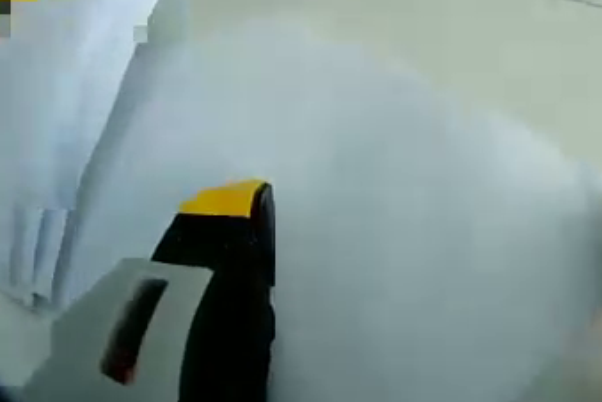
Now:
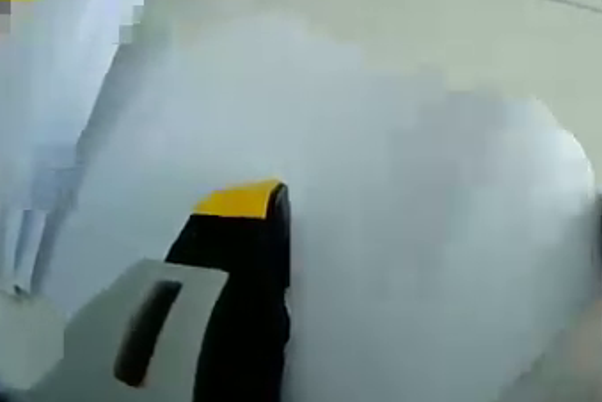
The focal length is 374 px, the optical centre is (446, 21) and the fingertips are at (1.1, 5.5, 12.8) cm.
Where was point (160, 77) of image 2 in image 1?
[166, 77]
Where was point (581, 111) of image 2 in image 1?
[590, 111]
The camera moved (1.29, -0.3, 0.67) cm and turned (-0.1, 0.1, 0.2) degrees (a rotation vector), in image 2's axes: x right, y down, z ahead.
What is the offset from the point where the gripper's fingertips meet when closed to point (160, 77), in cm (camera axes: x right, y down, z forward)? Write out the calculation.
Same point in image 1: (166, 77)
Lens distortion: too large to triangulate
Depth ≈ 19.2 cm
Right of the camera ≈ -18.9 cm
Down from the camera ≈ 3.7 cm
From the fingertips = (right, down, depth) - fingertips = (-18.9, 3.7, 19.2) - (1.1, 5.5, 12.8) = (-20.0, -1.8, 6.4) cm
If I closed now, would that point be between the fingertips? no
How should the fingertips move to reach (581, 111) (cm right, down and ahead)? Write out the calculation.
Same point in image 1: (590, 111)
Lens distortion: too large to triangulate
Depth ≈ 17.2 cm
Right of the camera ≈ 6.6 cm
Down from the camera ≈ 4.4 cm
From the fingertips = (right, down, depth) - fingertips = (6.6, 4.4, 17.2) - (1.1, 5.5, 12.8) = (5.5, -1.1, 4.4) cm
If I closed now, would that point be between the fingertips? no
